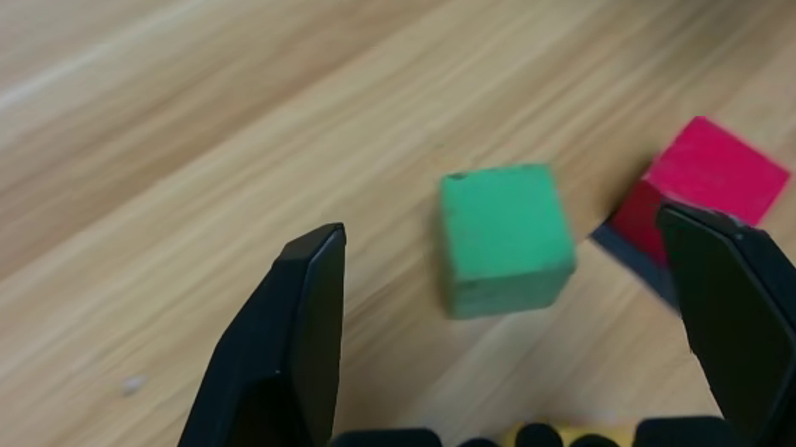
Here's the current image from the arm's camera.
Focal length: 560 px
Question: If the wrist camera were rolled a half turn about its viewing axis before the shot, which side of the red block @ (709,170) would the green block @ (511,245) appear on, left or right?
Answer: right

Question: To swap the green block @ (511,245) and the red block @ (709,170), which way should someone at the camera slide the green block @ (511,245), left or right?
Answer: right

